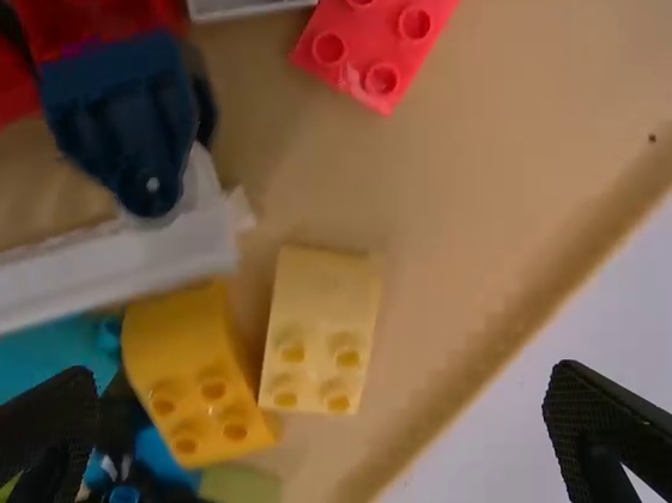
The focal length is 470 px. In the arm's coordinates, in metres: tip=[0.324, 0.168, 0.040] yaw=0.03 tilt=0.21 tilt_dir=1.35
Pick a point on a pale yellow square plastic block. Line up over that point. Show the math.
Pale yellow square plastic block: pixel (326, 300)
Going straight down, the gripper lands at: (315, 297)
Gap right in the picture ≈ 0.003 m
Gap up in the picture ≈ -0.001 m
Picture right, in the arm's axes = (cos(yaw), sin(yaw)) = (cos(0.03), sin(0.03)) = (1.000, 0.030)
Picture up, in the arm's axes = (-sin(yaw), cos(yaw)) = (-0.030, 1.000)
Move = gap right × picture right + gap up × picture up = 0.003 × (1.000, 0.030) + (-0.001) × (-0.030, 1.000) = (0.003, -0.001) m
Target = tip + move = (0.324, 0.168) + (0.003, -0.001) = (0.327, 0.167) m
Distance to move = √(0.003² + (-0.001)²) = 0.003 m
Lined up already (within 0.02 m)? 0.003 < 0.02, so yes
